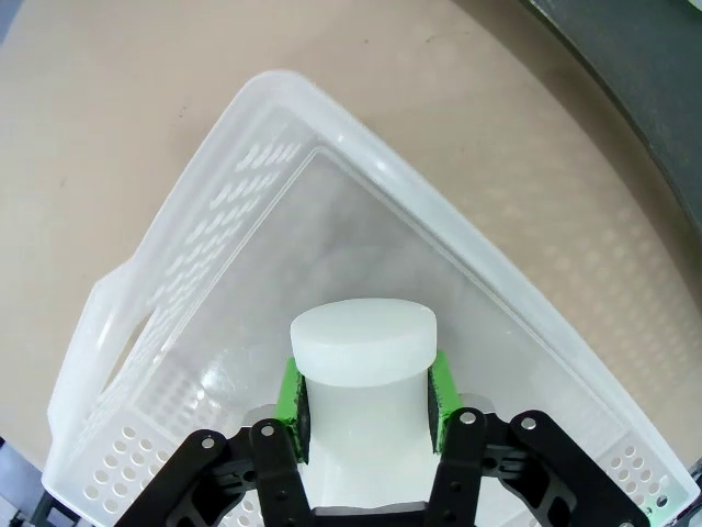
> Can you tell how far the spot at x=354, y=266 is from the camera (centimeters)? Reply in plain English.
Somewhere near 16.5 cm.
> Compute the depth of the spot at x=667, y=99 in camera coordinates. (Unit: centimeters) Reply in plain English.
Roughly 13.1 cm.
> How far from the camera would you say the spot at x=555, y=181 is (centimeters)? Reply in plain English.
I'd say 15.0 cm.
> How far away does the spot at x=681, y=317 sit from the point where this was shot (centimeters)? Reply in plain English.
I'd estimate 17.5 cm.
> Distance of the spot at x=167, y=152 from the lens (centimeters)? Reply in plain English.
The depth is 14.7 cm.
